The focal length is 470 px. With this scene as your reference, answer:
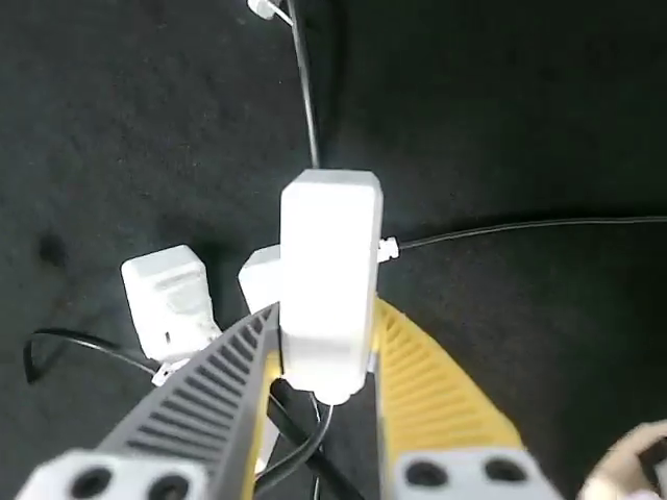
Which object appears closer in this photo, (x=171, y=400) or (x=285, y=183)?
(x=171, y=400)

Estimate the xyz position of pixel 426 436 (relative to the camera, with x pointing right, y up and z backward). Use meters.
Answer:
(0.019, -0.035, -0.086)

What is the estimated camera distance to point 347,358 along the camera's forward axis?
0.120 meters

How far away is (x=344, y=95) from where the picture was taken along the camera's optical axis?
0.614ft

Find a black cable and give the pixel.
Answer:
(500, 228)

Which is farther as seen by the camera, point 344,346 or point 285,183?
point 285,183

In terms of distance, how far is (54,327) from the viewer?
9.75 inches

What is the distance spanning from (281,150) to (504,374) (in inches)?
5.19

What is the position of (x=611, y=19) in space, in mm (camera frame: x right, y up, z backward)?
(99, 77, -163)

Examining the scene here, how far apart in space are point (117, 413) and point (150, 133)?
0.148 metres

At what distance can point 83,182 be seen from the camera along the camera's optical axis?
0.223m

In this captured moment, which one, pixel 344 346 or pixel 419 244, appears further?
pixel 419 244

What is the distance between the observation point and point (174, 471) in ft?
0.235

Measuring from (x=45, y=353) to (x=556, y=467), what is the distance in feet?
0.835

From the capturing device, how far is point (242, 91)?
196mm

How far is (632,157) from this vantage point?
0.559 ft

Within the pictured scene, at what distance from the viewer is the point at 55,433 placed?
266mm

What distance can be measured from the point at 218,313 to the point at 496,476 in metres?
0.165

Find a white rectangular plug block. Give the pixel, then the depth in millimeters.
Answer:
[328,275], 114 millimeters
